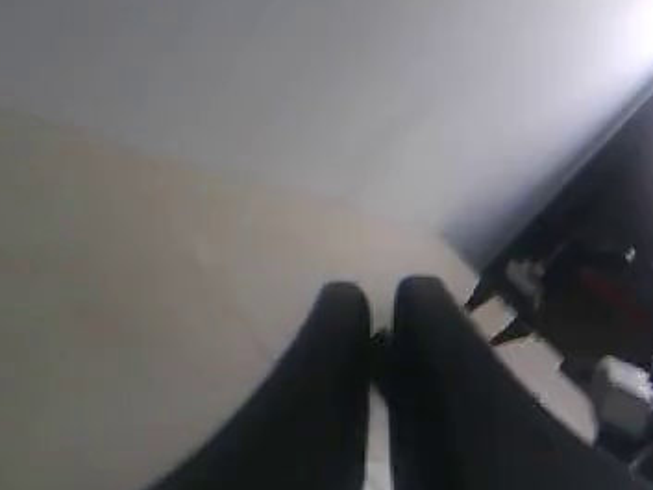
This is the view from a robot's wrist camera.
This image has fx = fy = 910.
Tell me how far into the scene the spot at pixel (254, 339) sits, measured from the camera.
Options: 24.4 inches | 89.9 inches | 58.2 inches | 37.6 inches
37.6 inches
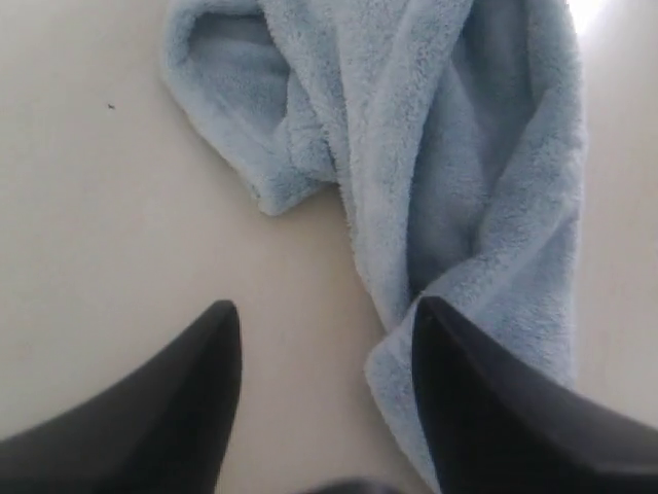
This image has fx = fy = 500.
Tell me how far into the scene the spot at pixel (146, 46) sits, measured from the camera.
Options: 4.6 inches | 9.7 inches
9.7 inches
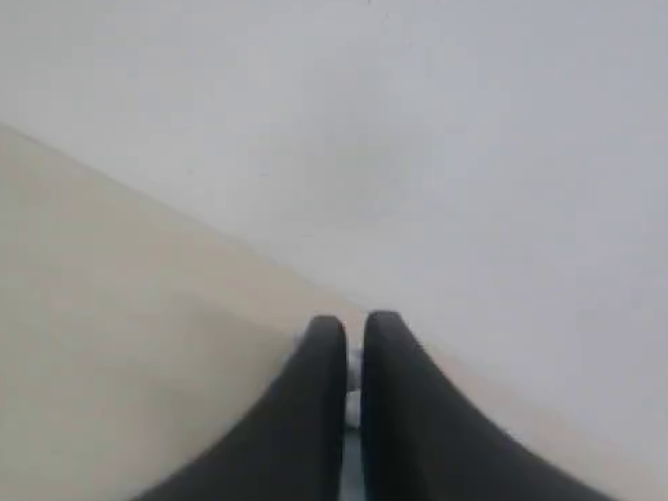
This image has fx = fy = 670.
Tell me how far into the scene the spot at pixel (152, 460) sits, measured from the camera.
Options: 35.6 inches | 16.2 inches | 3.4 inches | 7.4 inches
16.2 inches
